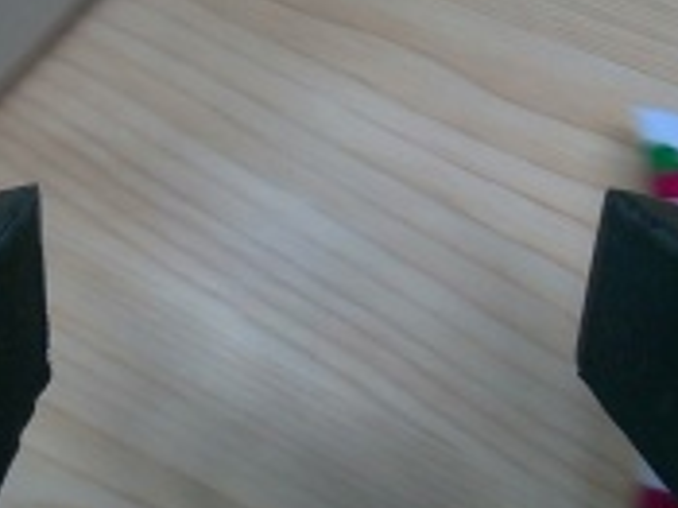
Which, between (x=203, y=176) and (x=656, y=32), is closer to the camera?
(x=203, y=176)

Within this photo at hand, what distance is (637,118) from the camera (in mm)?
165

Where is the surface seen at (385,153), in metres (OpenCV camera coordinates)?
(0.008, -0.019, 0.160)

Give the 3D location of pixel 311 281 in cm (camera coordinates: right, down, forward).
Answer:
(-0.5, 0.5, 14.6)

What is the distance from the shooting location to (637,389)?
0.307 ft

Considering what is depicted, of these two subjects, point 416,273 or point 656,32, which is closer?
point 416,273

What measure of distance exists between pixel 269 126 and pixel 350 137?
0.052 feet

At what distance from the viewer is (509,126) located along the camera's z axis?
0.164 metres

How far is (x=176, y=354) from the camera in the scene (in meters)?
0.138

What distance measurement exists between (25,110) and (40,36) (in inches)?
0.64

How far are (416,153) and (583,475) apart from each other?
0.063 meters

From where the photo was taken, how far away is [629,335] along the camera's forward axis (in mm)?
95

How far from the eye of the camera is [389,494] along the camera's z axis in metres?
0.128

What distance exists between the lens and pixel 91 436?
0.427ft

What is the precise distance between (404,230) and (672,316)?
68mm

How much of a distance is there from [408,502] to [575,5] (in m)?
0.110

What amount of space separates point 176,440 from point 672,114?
0.359 ft

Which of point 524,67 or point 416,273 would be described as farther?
point 524,67

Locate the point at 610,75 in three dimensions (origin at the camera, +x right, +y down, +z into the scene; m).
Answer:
(0.052, -0.035, 0.171)

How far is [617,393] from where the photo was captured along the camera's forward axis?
0.097m

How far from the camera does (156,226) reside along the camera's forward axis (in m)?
0.151
